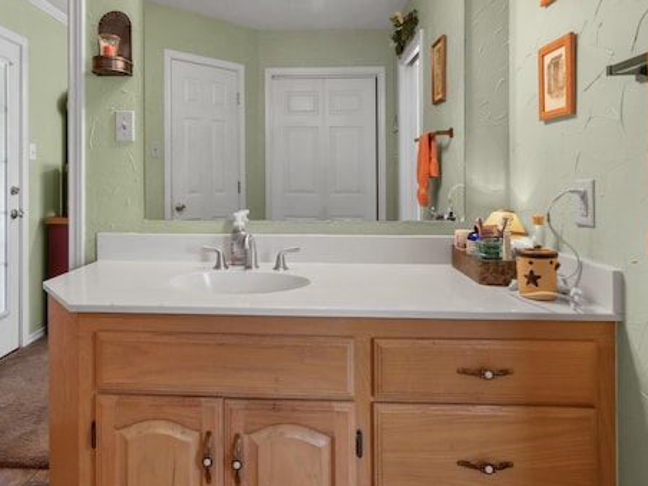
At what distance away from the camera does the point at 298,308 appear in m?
1.31

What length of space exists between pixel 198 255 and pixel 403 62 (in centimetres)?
100

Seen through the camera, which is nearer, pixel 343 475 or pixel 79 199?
pixel 343 475

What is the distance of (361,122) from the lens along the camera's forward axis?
6.48 feet

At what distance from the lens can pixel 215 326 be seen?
4.38 ft

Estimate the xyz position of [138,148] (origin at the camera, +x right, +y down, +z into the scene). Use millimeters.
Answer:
(-674, -343, 1974)

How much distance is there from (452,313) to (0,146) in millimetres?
3204

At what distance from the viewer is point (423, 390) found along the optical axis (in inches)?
52.7

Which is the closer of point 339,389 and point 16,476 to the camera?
point 339,389

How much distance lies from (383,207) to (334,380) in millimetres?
827

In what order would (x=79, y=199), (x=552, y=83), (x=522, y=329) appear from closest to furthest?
(x=522, y=329) < (x=552, y=83) < (x=79, y=199)

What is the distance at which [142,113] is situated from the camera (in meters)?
1.96

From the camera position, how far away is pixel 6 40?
10.9 ft

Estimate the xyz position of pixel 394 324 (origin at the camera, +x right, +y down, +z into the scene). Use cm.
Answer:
(16, 19, 134)

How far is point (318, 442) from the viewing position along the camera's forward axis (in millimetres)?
1343

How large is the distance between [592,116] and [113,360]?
131cm

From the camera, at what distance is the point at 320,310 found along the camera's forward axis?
4.32ft

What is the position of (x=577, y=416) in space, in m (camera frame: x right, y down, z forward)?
(0.58, 0.40, 1.34)

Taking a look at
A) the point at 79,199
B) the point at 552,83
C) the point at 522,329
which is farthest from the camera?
the point at 79,199

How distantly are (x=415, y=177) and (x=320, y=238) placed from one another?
1.31ft

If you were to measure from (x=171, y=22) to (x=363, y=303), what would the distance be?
1278mm

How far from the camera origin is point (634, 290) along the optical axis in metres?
1.26

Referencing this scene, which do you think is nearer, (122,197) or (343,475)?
(343,475)
